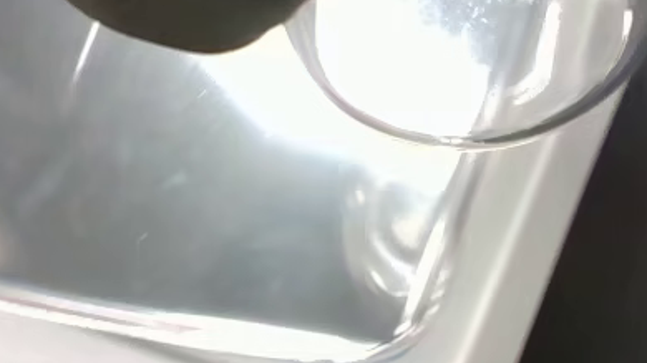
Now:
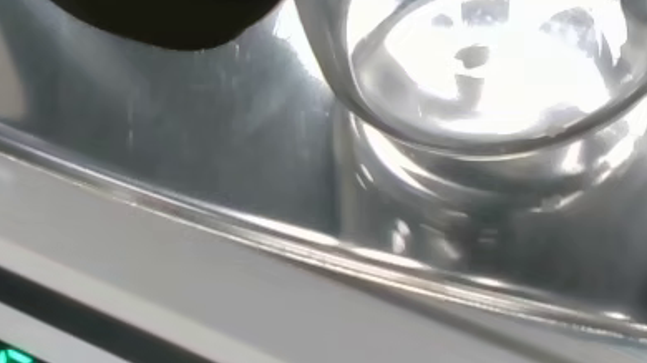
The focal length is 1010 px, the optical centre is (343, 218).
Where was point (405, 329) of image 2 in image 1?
out of view
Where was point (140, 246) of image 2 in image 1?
out of view
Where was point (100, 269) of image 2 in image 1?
out of view
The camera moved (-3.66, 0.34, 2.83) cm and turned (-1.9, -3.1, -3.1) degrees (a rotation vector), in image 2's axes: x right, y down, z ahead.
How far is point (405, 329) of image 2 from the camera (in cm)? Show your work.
Match in image 1: out of view, so can't triangulate
Estimated depth ≈ 17.7 cm
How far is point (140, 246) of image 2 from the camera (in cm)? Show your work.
Match in image 1: out of view, so can't triangulate
Estimated depth ≈ 19.5 cm
